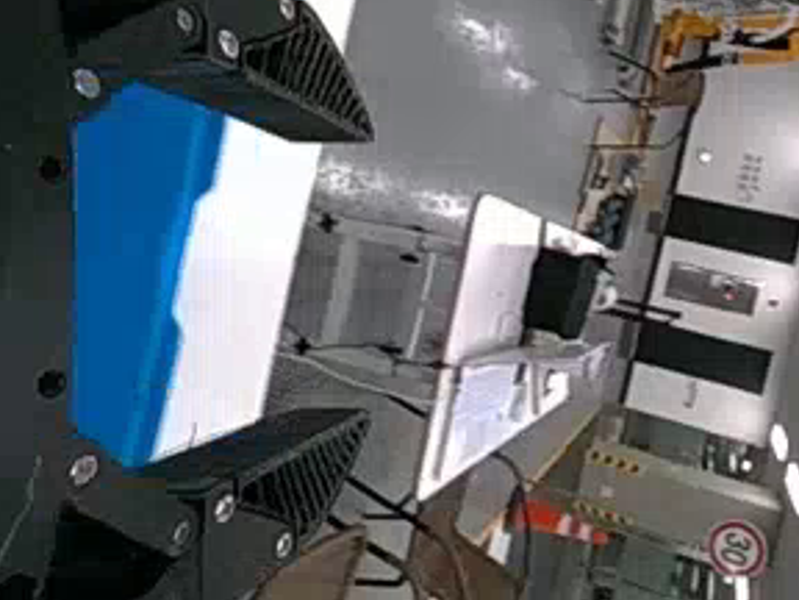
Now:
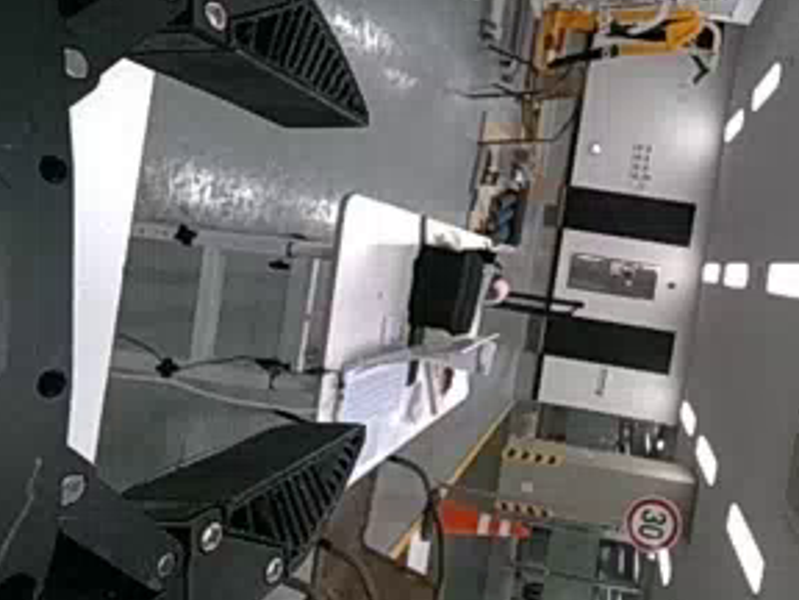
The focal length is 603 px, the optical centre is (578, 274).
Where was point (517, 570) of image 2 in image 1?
[588, 572]
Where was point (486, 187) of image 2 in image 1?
[595, 191]
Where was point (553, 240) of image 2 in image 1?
[653, 247]
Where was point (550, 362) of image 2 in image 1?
[640, 369]
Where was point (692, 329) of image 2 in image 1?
[790, 350]
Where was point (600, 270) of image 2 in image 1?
[699, 282]
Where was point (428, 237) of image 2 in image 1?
[546, 240]
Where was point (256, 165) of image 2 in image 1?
[390, 159]
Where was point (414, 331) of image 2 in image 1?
[525, 332]
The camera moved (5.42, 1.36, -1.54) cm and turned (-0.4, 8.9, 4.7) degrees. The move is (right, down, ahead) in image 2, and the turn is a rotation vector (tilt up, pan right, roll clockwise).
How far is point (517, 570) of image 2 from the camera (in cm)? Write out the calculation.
In image 1: (588, 572)
Lens distortion: small
Without the rotation = (588, 572) rotated by (0.4, -8.9, -4.7) degrees = (518, 571)
Shift in x = 518 - 517 = 1 px, too small to triangulate
Estimated depth ≈ 885.9 cm
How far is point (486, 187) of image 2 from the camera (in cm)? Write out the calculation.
In image 1: (595, 191)
Lens distortion: small
Without the rotation = (595, 191) rotated by (0.4, -8.9, -4.7) degrees = (494, 189)
Shift in x = 494 - 486 = 8 px, too small to triangulate
Estimated depth ≈ 479.1 cm
